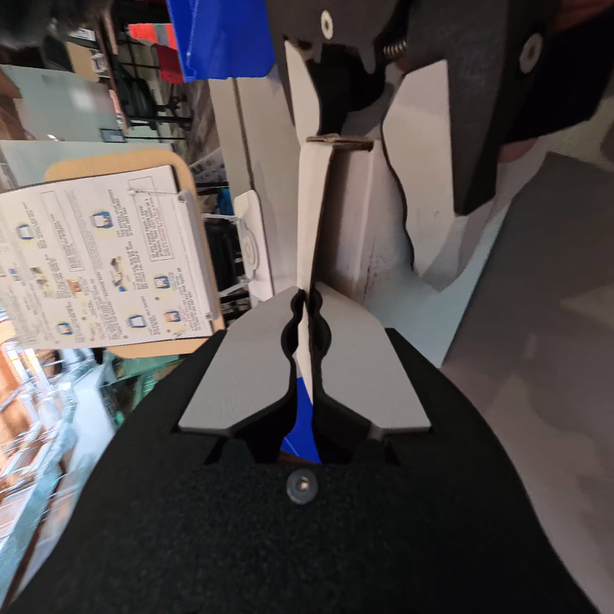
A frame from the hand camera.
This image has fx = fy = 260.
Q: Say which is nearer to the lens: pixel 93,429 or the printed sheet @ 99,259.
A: The printed sheet @ 99,259
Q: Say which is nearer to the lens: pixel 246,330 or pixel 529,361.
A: Pixel 246,330
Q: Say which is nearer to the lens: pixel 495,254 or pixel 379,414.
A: Pixel 379,414
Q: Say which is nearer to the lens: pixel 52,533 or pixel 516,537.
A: Pixel 516,537
